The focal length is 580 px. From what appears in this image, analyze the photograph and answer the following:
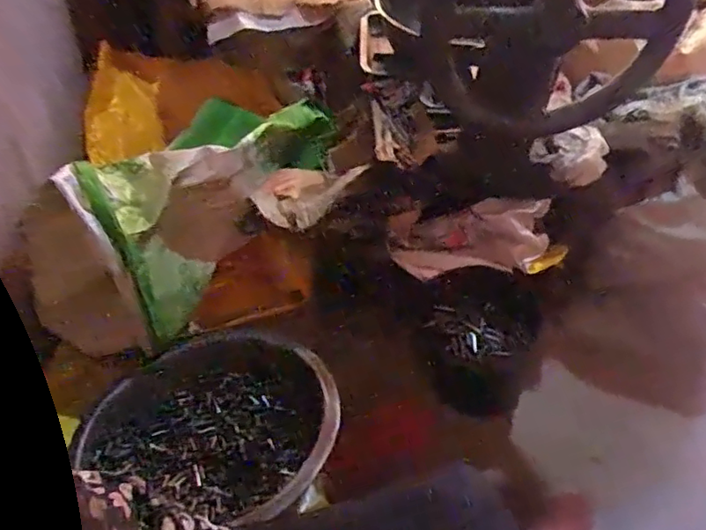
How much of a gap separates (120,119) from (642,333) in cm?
116.8

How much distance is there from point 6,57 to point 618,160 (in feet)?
3.711

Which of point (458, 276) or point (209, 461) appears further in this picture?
point (458, 276)

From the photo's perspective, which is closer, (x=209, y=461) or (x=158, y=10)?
(x=209, y=461)

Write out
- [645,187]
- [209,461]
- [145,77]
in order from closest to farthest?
[209,461] → [645,187] → [145,77]

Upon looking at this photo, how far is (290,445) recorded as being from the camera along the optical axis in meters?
0.960

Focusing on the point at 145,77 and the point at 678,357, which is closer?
the point at 678,357

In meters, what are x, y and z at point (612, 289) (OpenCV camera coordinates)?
(0.488, 0.046, 1.093)

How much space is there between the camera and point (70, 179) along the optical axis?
0.817 meters

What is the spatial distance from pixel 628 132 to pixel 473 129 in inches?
10.91

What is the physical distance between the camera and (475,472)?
3.498 ft

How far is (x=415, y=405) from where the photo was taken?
1.134 metres

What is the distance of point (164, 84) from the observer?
1.261 m

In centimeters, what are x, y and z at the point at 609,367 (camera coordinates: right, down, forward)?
(49.8, 19.9, 112.7)

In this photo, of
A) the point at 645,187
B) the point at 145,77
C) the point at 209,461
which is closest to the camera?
the point at 209,461

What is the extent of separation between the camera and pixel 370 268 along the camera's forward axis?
1.135m

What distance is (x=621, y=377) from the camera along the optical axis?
112.5cm

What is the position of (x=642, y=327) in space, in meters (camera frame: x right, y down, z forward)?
(0.549, 0.118, 1.101)

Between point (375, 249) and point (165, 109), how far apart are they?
59.2cm

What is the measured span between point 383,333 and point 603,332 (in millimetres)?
423

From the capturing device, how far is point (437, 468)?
1090mm

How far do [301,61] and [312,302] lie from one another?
1.759 ft

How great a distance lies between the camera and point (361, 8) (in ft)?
3.943
